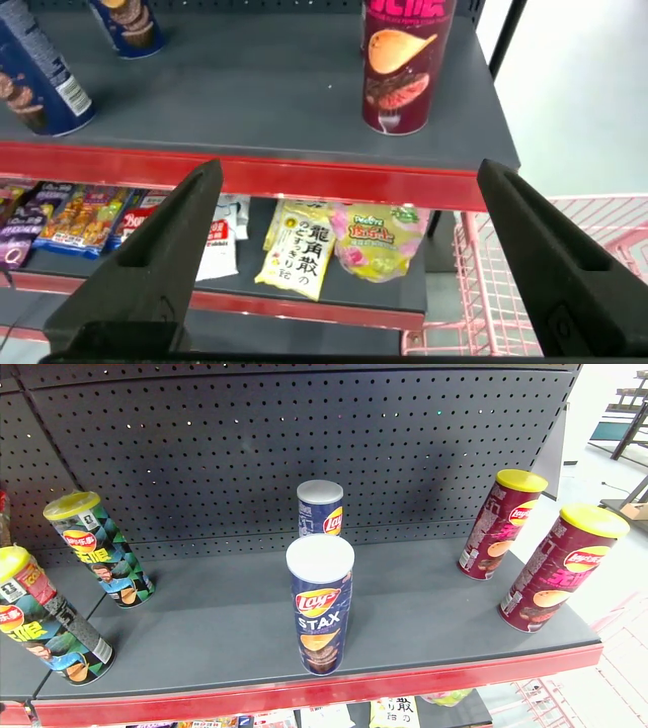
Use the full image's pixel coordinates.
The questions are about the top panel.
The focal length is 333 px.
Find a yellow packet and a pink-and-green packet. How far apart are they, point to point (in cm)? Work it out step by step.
Yellow packet: at (302, 248), depth: about 68.5 cm
Pink-and-green packet: at (376, 238), depth: about 57.9 cm
Gap across the image: about 14.0 cm
Depth gap = 68.5 - 57.9 = 10.6 cm
Distance = sqrt(gap across the image^2 + depth gap^2) = sqrt(14.0^2 + 10.6^2) = 17.6 cm
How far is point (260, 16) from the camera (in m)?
0.51
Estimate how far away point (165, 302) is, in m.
0.08
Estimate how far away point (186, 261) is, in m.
0.10
